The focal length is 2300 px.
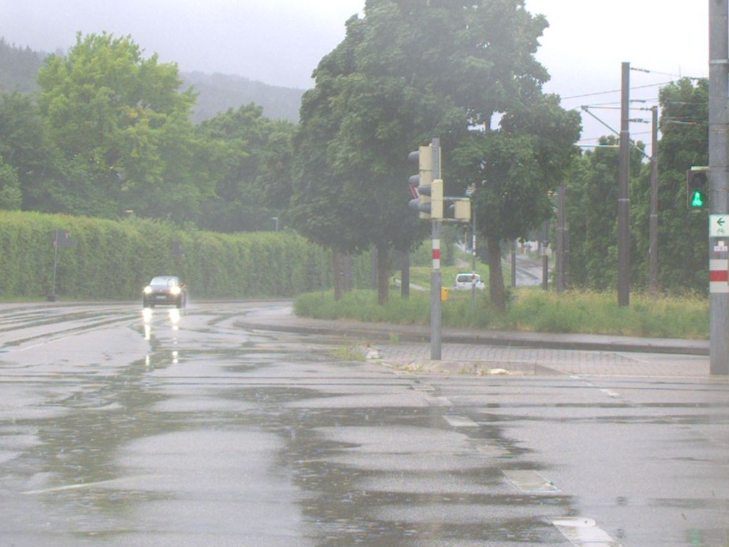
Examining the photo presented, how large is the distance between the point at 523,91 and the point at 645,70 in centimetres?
1281

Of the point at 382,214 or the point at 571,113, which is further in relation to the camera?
the point at 382,214

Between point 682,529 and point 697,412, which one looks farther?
point 697,412

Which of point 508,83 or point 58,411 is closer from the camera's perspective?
point 58,411

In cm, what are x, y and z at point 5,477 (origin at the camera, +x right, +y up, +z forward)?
(-247, -139, 1571)

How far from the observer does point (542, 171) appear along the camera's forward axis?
5201 cm

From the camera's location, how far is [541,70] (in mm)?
53892

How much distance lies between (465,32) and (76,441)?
3495 centimetres

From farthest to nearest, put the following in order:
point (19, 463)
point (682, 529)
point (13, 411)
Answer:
point (13, 411)
point (19, 463)
point (682, 529)

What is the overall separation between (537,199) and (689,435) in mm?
34445

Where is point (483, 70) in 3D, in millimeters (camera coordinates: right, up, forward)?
(2692, 4574, 52385)

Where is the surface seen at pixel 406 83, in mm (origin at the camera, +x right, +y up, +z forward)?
(963, 4325, 52876)

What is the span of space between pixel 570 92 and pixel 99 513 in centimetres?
4277

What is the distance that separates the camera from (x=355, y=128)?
64037 mm

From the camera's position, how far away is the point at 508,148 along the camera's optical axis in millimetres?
52042

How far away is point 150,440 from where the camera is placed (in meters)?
18.9

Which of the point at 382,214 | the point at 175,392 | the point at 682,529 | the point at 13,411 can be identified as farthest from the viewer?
the point at 382,214

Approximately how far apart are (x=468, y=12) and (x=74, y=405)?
101 ft

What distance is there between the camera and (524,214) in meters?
53.9

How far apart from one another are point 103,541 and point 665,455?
270 inches

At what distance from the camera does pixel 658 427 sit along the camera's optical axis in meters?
20.9

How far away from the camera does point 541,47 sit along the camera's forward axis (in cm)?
5282

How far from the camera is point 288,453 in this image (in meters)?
17.9
